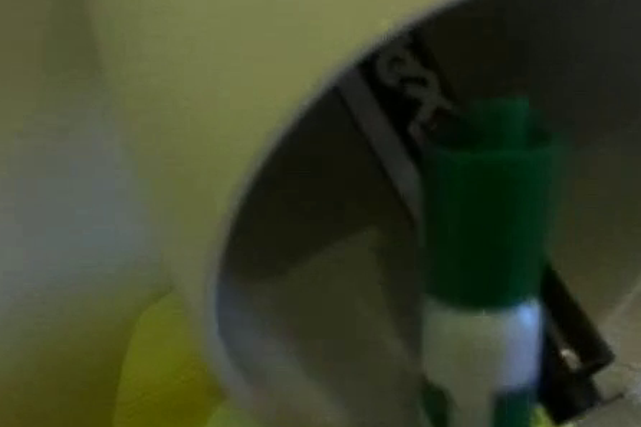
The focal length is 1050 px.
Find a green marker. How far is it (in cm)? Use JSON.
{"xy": [489, 168], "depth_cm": 12.8}
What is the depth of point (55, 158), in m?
0.239
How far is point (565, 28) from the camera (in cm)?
16.3
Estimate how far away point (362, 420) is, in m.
0.180
